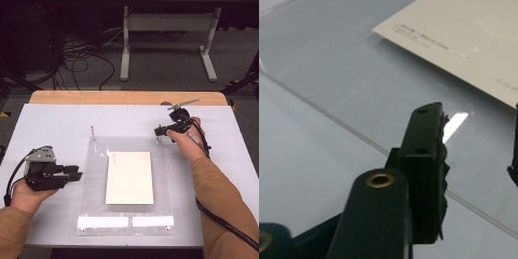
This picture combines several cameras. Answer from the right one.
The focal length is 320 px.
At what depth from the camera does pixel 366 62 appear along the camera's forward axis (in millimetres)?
225

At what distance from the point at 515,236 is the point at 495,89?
0.102m

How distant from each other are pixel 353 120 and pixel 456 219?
0.273 feet

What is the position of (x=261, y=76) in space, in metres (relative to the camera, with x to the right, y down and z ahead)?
(-0.074, -0.032, 0.216)

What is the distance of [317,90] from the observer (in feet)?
0.688

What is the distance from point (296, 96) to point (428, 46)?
95 millimetres

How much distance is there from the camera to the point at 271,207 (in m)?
0.168

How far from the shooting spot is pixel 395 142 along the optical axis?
0.189m

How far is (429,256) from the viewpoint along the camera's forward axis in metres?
0.152

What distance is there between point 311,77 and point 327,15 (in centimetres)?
6.1

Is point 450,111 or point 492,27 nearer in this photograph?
point 450,111

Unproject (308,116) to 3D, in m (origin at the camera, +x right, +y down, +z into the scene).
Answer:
(-0.044, -0.007, 0.199)

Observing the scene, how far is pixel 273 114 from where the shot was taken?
19.9cm

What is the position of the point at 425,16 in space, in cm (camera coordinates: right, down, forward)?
(2.9, -8.7, 25.3)

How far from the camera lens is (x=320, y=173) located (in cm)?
17.8

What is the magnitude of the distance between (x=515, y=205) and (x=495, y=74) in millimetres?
98

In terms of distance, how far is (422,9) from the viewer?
258mm

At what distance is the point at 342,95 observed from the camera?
0.208m

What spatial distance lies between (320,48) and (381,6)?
64 mm

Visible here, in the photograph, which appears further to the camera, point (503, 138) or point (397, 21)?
point (397, 21)
